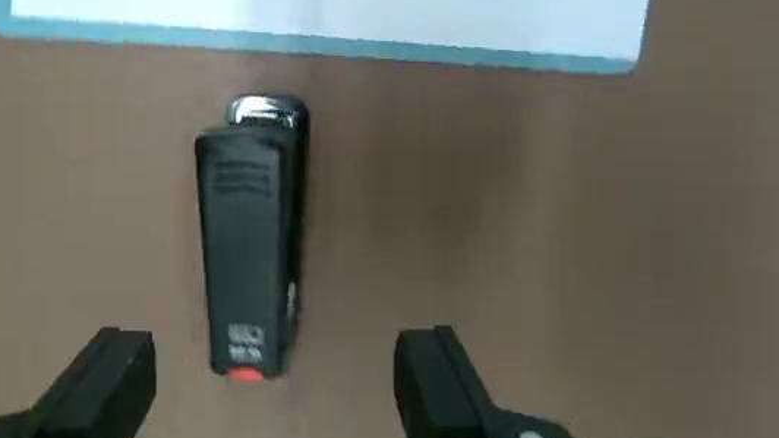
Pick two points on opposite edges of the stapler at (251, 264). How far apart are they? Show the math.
Physical size ≈ 12.9 cm
Opposite edges: (251, 94), (251, 378)
Apparent size = 378 - 94 = 284 px
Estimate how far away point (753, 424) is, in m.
0.305
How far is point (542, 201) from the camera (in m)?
0.283
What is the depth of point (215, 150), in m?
0.196
